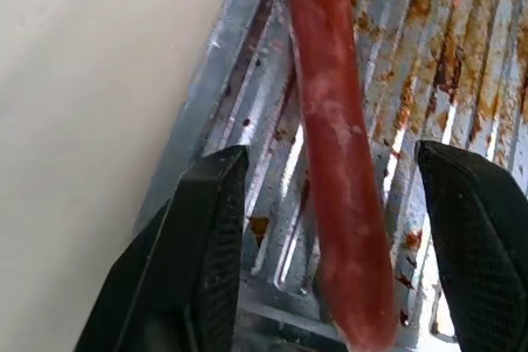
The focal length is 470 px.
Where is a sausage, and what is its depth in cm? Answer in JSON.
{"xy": [355, 246], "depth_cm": 9.8}
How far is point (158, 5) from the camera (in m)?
0.124
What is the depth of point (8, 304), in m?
0.101
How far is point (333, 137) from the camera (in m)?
0.104
